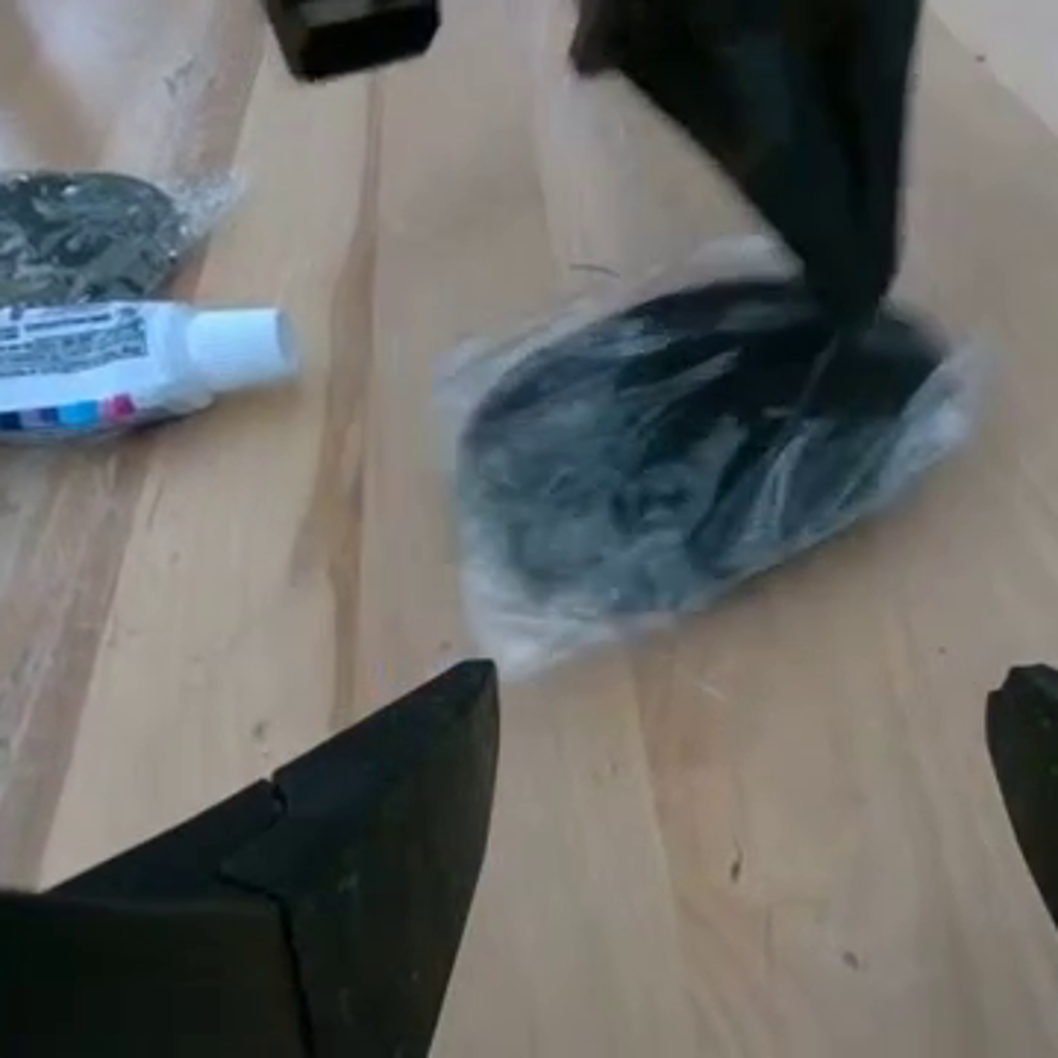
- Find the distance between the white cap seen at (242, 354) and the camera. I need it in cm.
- 20.3 cm
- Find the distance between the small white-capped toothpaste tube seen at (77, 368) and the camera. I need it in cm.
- 19.8 cm
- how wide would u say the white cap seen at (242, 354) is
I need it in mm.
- 21 mm
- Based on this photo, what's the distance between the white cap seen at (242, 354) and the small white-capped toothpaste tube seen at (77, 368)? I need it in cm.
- 3.3 cm
